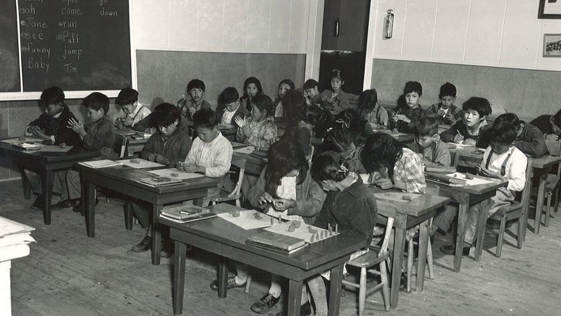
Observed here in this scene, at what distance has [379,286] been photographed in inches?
147

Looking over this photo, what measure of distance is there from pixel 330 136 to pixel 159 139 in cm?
159

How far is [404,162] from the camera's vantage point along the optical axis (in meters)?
4.21

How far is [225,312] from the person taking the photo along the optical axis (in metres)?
3.64

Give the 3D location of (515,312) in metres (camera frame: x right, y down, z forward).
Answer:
(1.59, 1.04, 3.90)

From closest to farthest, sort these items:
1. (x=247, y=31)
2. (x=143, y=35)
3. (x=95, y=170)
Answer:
(x=95, y=170)
(x=143, y=35)
(x=247, y=31)

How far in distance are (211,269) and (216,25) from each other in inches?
188

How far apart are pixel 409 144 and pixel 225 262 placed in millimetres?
3841

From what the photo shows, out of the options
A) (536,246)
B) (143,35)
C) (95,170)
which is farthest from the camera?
(143,35)

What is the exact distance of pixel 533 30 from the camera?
741 cm

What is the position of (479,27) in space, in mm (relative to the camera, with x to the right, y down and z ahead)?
(2714, -1775, 7855)

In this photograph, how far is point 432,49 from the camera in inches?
326

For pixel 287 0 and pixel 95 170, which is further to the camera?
pixel 287 0

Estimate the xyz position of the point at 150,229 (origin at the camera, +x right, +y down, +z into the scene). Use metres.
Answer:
(-1.07, 0.58, 4.73)

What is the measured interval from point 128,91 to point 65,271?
2.66 meters

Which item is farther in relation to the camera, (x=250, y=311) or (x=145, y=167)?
(x=145, y=167)

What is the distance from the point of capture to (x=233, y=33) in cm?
853

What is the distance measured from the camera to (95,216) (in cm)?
553

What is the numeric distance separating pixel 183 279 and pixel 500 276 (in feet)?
8.53

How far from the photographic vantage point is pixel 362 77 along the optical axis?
945cm

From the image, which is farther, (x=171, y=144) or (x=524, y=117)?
(x=524, y=117)

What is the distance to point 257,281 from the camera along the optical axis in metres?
4.11

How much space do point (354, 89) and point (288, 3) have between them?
5.82 ft
